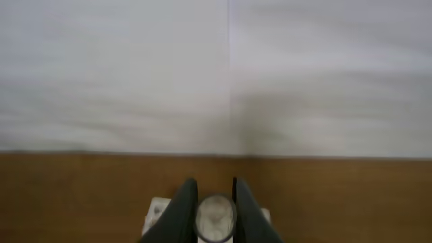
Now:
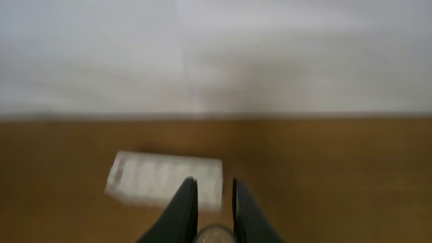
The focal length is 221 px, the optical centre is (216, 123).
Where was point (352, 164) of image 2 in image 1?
[421, 221]
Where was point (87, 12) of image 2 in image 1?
[138, 56]
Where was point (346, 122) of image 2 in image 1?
[402, 169]
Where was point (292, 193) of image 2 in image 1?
out of view
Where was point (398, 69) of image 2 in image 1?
out of view
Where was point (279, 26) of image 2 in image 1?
[334, 69]
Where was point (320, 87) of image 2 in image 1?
[372, 131]
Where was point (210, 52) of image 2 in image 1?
[256, 95]
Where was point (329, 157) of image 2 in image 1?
[390, 211]
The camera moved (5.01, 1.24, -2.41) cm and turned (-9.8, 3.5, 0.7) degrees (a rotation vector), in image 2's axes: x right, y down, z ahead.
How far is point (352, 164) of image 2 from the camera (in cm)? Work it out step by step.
In image 1: (421, 221)
Lens distortion: small
Corrected for the turn = (421, 221) rotated by (9.8, -3.5, -0.7) degrees = (388, 173)
Disparity in x = 388 - 352 = 36 px
Pixels from centre = 388 - 216 = 172 px
Depth = (focal length · move right - pixels from centre · move ahead) / disparity = (221 · 5.01 - 172 · (-2.41)) / 36 = (1107.21 - (-414.52)) / 36 = 1521.73 / 36 = 42.3 cm
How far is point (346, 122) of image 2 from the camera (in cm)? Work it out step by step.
In image 1: (402, 169)
Lens distortion: small
Corrected for the turn = (402, 169) rotated by (9.8, -3.5, -0.7) degrees = (377, 127)
Disparity in x = 377 - 346 = 31 px
Pixels from centre = 377 - 216 = 161 px
Depth = (focal length · move right - pixels from centre · move ahead) / disparity = (221 · 5.01 - 161 · (-2.41)) / 31 = (1107.21 - (-388.01)) / 31 = 1495.22 / 31 = 48.2 cm
